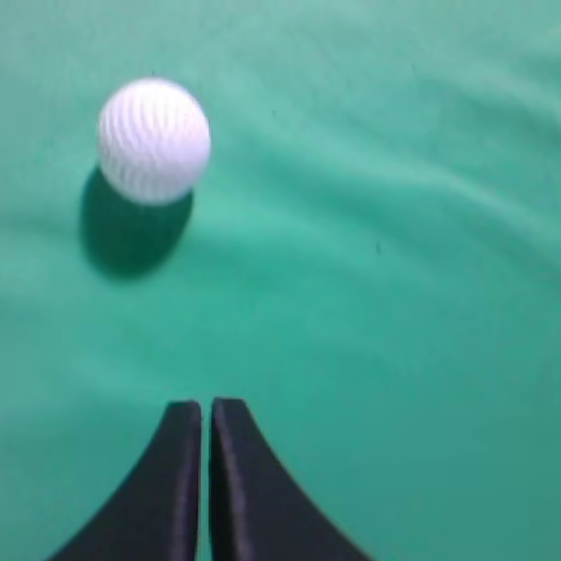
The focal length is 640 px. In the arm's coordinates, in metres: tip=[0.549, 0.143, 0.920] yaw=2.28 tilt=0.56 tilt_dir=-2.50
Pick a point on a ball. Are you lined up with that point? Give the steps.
Ball: pixel (153, 141)
Spot straight below the gripper: (192, 428)
Error right in the picture ≈ -0.014 m
Error up in the picture ≈ 0.093 m
Picture right, in the arm's axes = (cos(yaw), sin(yaw)) = (cos(2.28), sin(2.28)) = (-0.651, 0.759)
Picture up, in the arm's axes = (-sin(yaw), cos(yaw)) = (-0.759, -0.651)
Move = error right * picture right + error up * picture up = -0.014 * (-0.651, 0.759) + 0.093 * (-0.759, -0.651) = (-0.061, -0.071) m
New position = tip + move = (0.549, 0.143) + (-0.061, -0.071) = (0.488, 0.072) m
Distance to move = sqrt((-0.061)^2 + (-0.071)^2) = 0.094 m
Lined up (within 0.02 m)? 0.094 >= 0.02, so no
